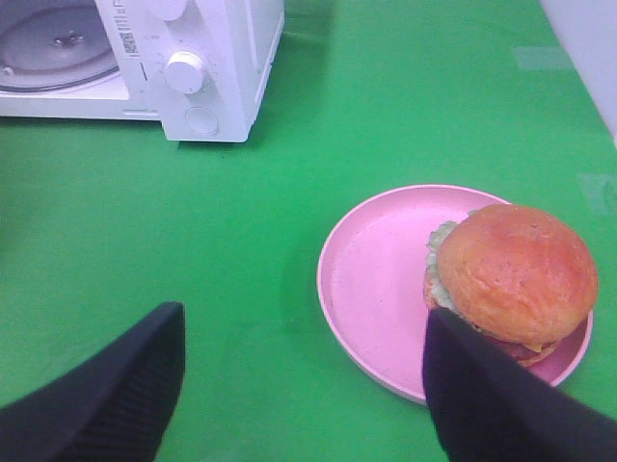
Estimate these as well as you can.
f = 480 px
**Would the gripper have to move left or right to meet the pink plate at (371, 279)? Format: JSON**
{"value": "right"}

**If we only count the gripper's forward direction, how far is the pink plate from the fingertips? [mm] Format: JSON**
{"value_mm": 263}

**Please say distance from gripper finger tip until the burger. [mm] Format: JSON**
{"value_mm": 225}

